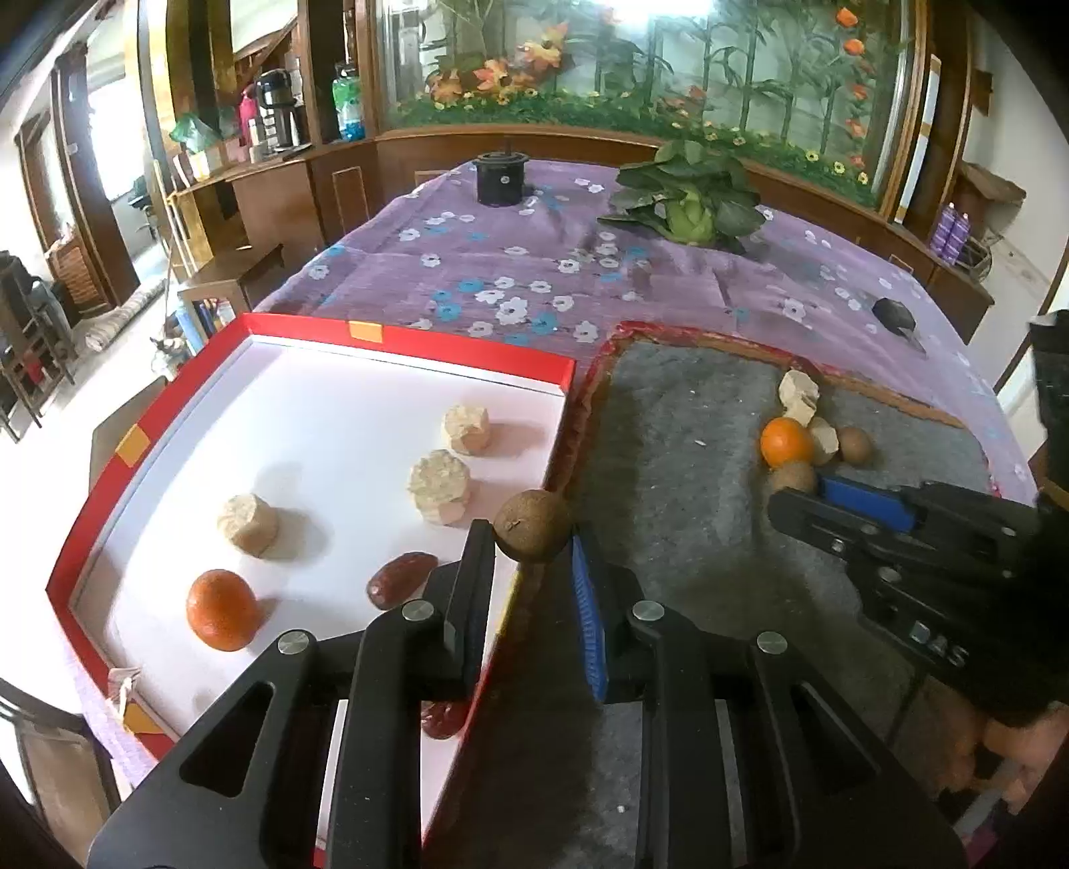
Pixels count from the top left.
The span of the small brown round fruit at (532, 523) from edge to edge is 0.022 m.
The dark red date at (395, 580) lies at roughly 0.149 m from the camera.
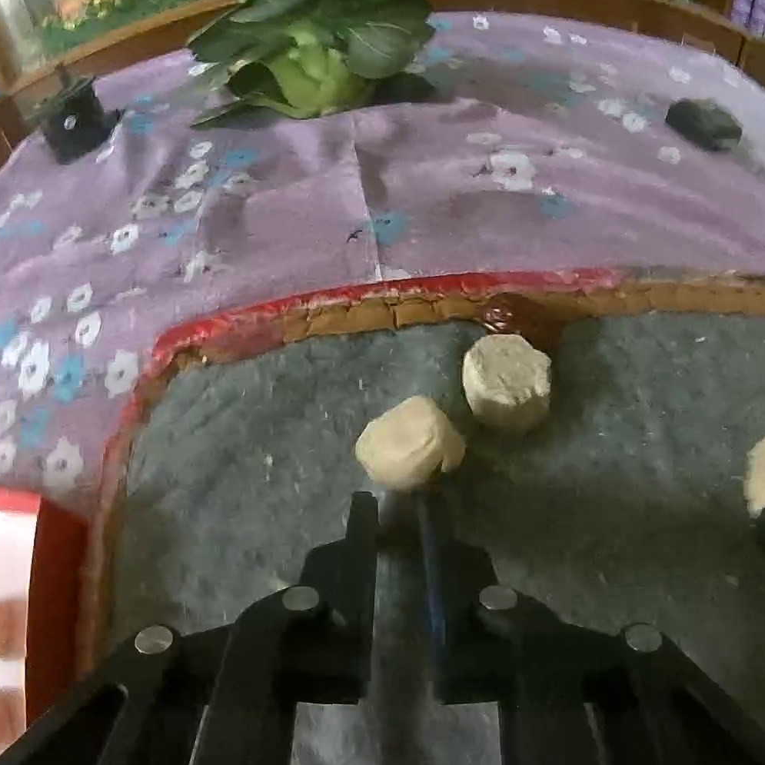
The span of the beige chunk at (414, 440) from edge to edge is 0.026 m.
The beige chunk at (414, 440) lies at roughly 0.123 m from the camera.
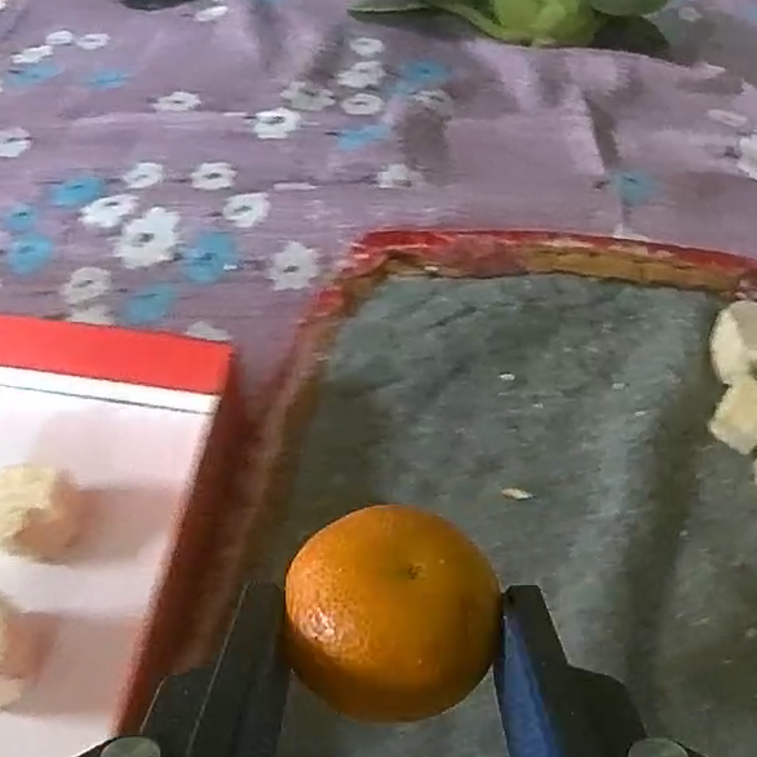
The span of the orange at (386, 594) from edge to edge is 0.030 m.
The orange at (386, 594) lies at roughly 0.107 m from the camera.
